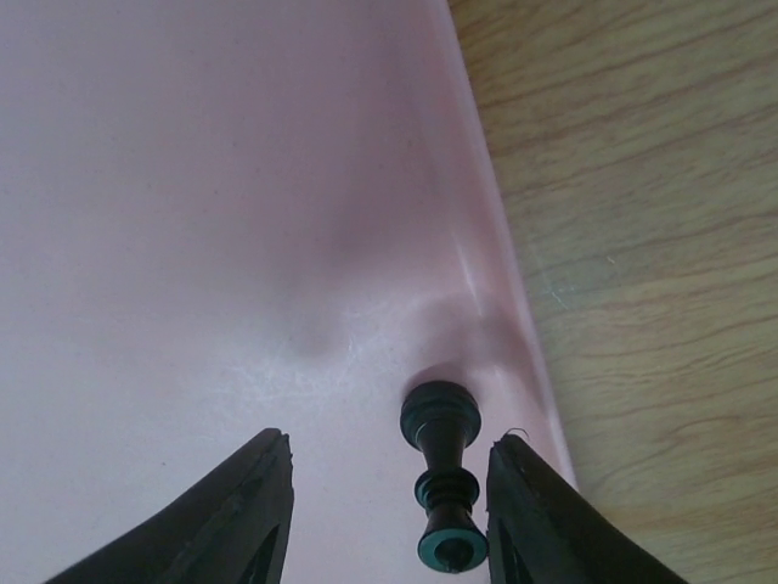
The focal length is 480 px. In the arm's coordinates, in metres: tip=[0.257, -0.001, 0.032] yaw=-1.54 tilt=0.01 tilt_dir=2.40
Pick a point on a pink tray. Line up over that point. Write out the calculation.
Pink tray: at (182, 243)
Going straight down, the gripper lands at: (395, 398)
Error right in the image: about -0.044 m
Error up in the image: about 0.037 m
Image right, in the arm's axes = (cos(yaw), sin(yaw)) = (cos(-1.54), sin(-1.54)) = (0.031, -1.000)
Image up, in the arm's axes = (-sin(yaw), cos(yaw)) = (1.000, 0.031)
Move = error right * image right + error up * image up = -0.044 * (0.031, -1.000) + 0.037 * (1.000, 0.031) = (0.036, 0.045) m
Goal = tip + move = (0.257, -0.001) + (0.036, 0.045) = (0.293, 0.044) m
Length of the move = sqrt(0.036^2 + 0.045^2) = 0.058 m
Lined up before the move (within 0.02 m)? 0.058 >= 0.02, so no
